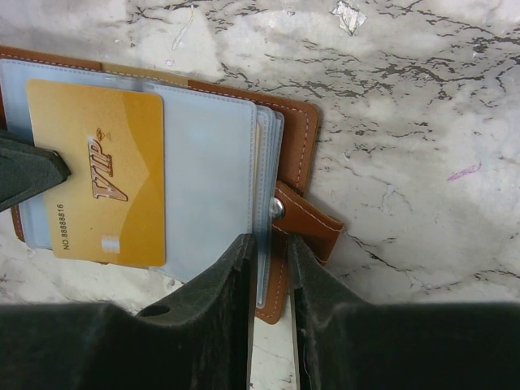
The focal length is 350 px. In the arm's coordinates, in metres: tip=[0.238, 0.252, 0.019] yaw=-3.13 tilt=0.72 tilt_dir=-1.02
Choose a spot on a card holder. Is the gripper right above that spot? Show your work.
Card holder: at (305, 221)
Where the gripper would land: (273, 241)
Gap right in the picture ≈ 0.014 m
Gap up in the picture ≈ 0.011 m
Picture right, in the arm's axes = (cos(yaw), sin(yaw)) = (cos(-3.13), sin(-3.13)) = (-1.000, -0.012)
Picture up, in the arm's axes = (-sin(yaw), cos(yaw)) = (0.012, -1.000)
Move = gap right × picture right + gap up × picture up = 0.014 × (-1.000, -0.012) + 0.011 × (0.012, -1.000) = (-0.014, -0.011) m
New position = tip + move = (0.238, 0.252) + (-0.014, -0.011) = (0.224, 0.241) m
Distance to move = √((-0.014)² + (-0.011)²) = 0.018 m
Lined up (within 0.02 m)? 0.018 < 0.02, so yes
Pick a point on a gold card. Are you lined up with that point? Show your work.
Gold card: at (97, 123)
Where the gripper would land: (273, 241)
Gap right in the picture ≈ -0.071 m
Gap up in the picture ≈ 0.049 m
Picture right, in the arm's axes = (cos(yaw), sin(yaw)) = (cos(-3.13), sin(-3.13)) = (-1.000, -0.012)
Picture up, in the arm's axes = (-sin(yaw), cos(yaw)) = (0.012, -1.000)
Move = gap right × picture right + gap up × picture up = -0.071 × (-1.000, -0.012) + 0.049 × (0.012, -1.000) = (0.072, -0.048) m
New position = tip + move = (0.238, 0.252) + (0.072, -0.048) = (0.310, 0.204) m
Distance to move = √(0.072² + (-0.048)²) = 0.087 m
Lined up (within 0.02 m)? 0.087 ≥ 0.02, so no
